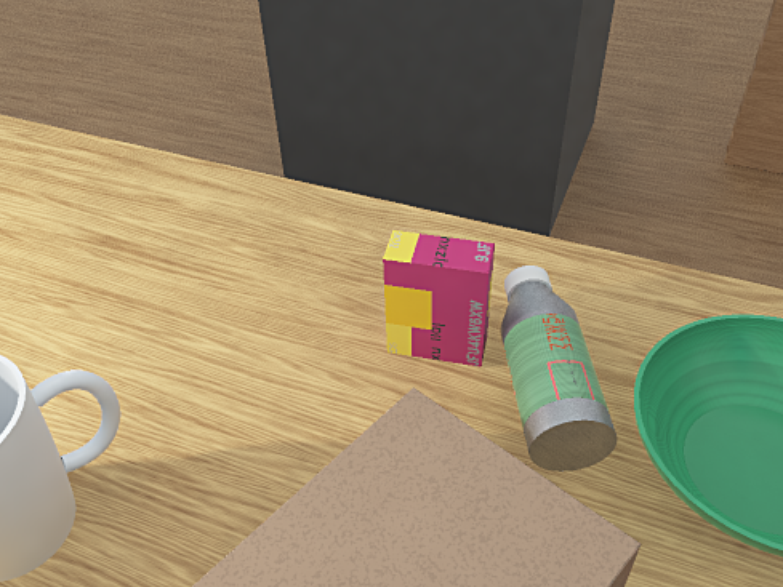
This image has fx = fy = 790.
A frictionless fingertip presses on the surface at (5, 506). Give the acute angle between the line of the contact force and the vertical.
roughly 87°
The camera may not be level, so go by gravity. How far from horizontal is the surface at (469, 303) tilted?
roughly 90°
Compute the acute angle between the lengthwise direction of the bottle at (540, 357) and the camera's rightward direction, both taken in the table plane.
roughly 86°
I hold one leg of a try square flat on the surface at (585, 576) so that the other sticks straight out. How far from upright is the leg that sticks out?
roughly 0°
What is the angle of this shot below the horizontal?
roughly 45°
